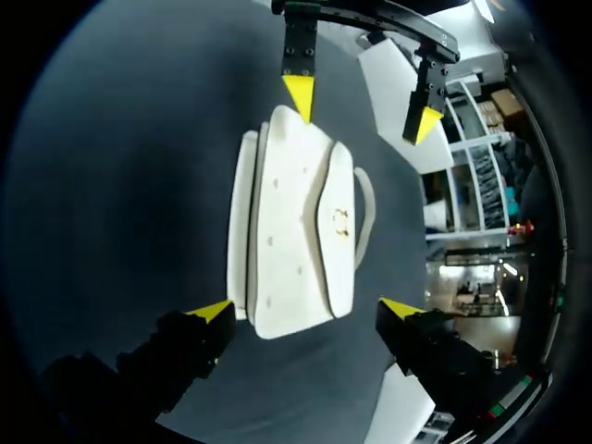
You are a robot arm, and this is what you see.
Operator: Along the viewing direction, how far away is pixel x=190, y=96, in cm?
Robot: 14.8 centimeters
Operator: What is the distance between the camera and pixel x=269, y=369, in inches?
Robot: 7.3 inches
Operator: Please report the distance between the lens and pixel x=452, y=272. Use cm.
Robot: 277.4 centimeters
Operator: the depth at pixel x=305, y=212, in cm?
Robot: 17.1 centimeters
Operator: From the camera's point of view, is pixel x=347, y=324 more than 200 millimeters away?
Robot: yes
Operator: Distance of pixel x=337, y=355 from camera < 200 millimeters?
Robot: no
